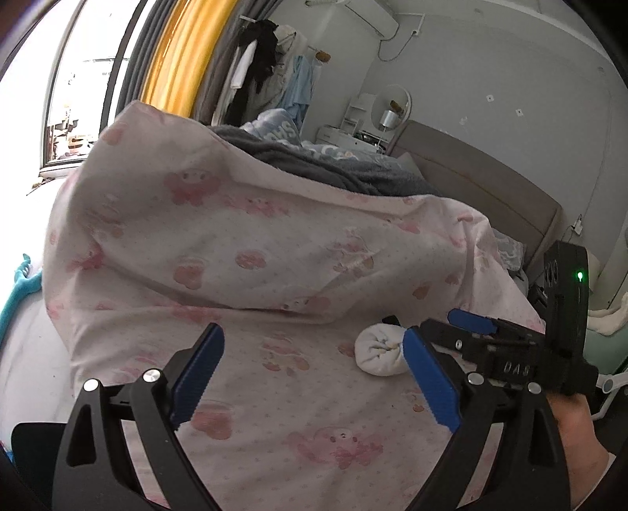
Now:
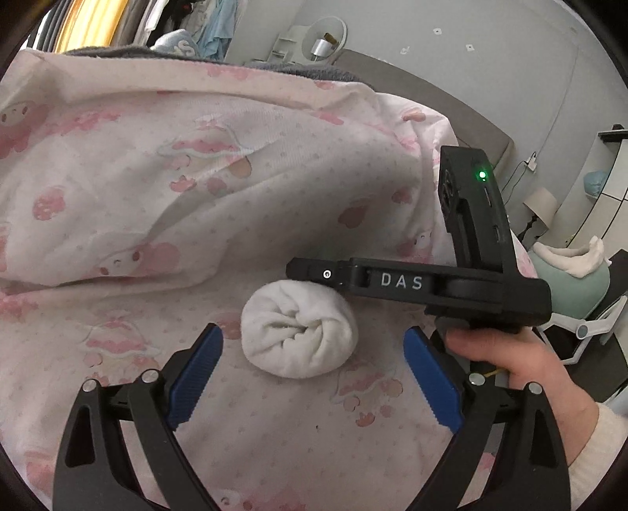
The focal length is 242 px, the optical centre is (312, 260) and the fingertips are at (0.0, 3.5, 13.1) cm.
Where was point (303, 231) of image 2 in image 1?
[393, 298]
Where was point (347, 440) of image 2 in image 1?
[407, 416]
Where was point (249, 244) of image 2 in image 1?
[365, 303]
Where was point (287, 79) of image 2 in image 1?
[388, 200]
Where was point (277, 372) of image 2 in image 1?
[374, 372]
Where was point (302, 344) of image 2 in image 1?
[389, 355]
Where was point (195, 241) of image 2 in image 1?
[340, 298]
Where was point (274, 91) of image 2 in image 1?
[381, 209]
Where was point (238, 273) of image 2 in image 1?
[350, 320]
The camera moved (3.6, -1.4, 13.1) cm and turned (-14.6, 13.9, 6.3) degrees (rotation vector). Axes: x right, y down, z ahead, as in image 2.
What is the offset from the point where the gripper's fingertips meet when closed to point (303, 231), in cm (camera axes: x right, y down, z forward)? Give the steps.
Match in image 1: (393, 298)
Lens distortion: too large to triangulate
Depth by eye ≈ 16.9 cm
Right of the camera = (x - centre x) * depth / focal length = (303 - 312) * 16.9 / 242 = -0.6 cm
Down from the camera = (y - centre y) * depth / focal length = (231 - 260) * 16.9 / 242 = -2.0 cm
Offset = (right, down, depth) - fingertips = (-0.6, -2.0, 16.9) - (0.0, 3.5, 13.1) = (-0.6, -5.5, 3.8) cm
If I closed now, would that point be between the fingertips? no
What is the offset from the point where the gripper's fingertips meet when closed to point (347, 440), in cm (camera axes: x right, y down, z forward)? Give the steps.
Match in image 1: (407, 416)
Lens distortion: significant, but it mostly cancels in the depth
With the camera's turn undone = (407, 416) rotated by (14.6, -13.9, -6.3) degrees = (348, 327)
Shift in y = 327 - 440 = -113 px
Pixels from centre = 327 - 260 = 67 px
Depth = (focal length * move down - pixels from centre * move ahead) / shift = (242 * (-1.4) - 67 * 13.1) / (-113) = (-338.8 - 877.7) / (-113) = -1216.5 / (-113) = 10.8 cm
Right of the camera ≈ 2.0 cm
Down from the camera ≈ 10.2 cm
Offset = (right, down, depth) - fingertips = (2.0, 10.2, 10.8) - (0.0, 3.5, 13.1) = (2.0, 6.7, -2.3) cm
If I closed now, would that point be between the fingertips? no
